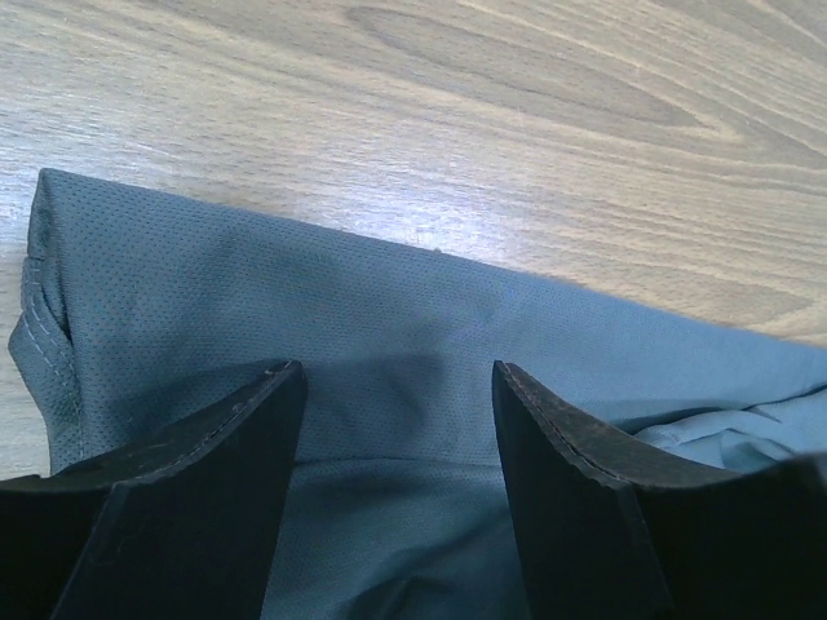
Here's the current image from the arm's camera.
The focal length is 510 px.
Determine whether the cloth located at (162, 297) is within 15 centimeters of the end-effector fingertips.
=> Yes
